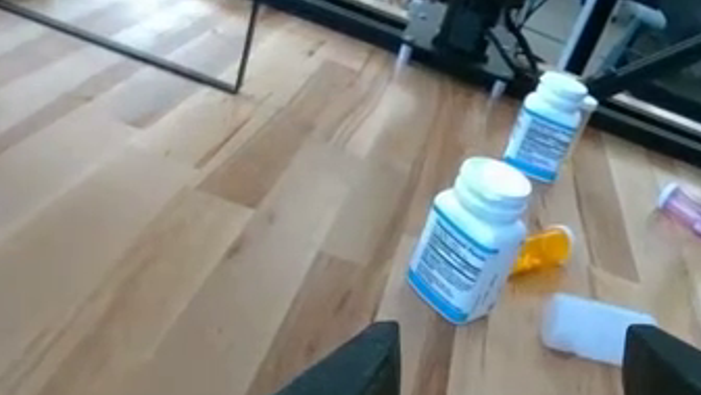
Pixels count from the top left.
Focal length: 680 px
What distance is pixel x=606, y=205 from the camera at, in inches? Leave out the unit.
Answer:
22.1
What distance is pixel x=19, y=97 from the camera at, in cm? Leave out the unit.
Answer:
46.4
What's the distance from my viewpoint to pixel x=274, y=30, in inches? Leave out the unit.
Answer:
27.6
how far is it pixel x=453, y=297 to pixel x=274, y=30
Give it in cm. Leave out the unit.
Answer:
41.9
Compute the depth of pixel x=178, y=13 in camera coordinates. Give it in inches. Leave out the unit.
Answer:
26.1
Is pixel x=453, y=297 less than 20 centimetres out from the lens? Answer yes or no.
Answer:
No.
